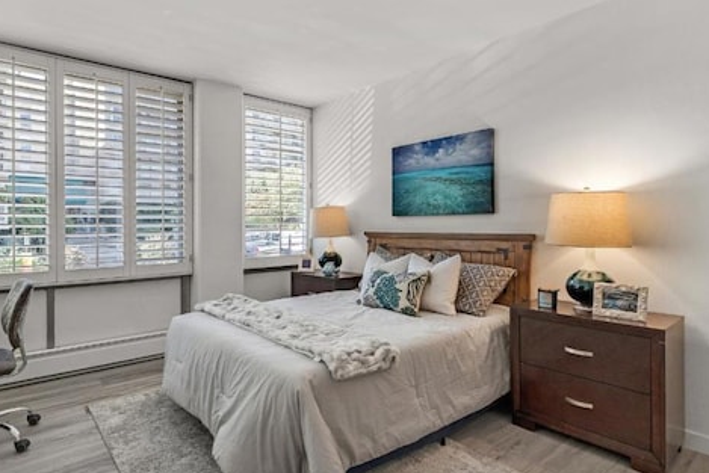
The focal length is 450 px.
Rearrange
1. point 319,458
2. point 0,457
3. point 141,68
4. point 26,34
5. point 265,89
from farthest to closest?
point 265,89 → point 141,68 → point 26,34 → point 0,457 → point 319,458

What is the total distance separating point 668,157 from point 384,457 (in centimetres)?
228

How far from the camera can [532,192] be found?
3.29 metres

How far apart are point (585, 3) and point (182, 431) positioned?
3.58 meters

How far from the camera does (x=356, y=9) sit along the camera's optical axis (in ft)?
9.26

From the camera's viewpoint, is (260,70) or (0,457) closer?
(0,457)

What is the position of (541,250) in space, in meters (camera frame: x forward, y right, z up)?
(3.24, 1.27, -0.09)

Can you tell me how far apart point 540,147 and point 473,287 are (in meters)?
1.08

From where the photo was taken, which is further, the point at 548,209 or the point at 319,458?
the point at 548,209

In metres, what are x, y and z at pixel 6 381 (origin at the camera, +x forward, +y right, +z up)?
(3.08, -2.59, -1.08)

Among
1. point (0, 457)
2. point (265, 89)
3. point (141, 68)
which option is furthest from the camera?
point (265, 89)

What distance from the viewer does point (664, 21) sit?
2.72m

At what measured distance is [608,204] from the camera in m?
2.65

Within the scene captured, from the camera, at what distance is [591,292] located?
273 centimetres

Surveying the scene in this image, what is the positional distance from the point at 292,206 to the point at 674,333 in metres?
3.47

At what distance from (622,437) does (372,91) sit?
332 centimetres

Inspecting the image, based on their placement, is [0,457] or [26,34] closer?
[0,457]

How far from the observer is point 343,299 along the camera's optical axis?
3.50m

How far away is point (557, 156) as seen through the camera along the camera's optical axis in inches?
124

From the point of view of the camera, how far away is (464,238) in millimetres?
3590

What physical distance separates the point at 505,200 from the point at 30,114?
364 centimetres

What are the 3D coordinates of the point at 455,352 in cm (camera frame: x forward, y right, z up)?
(260, 55, -65)

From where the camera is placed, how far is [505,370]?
2.95 metres
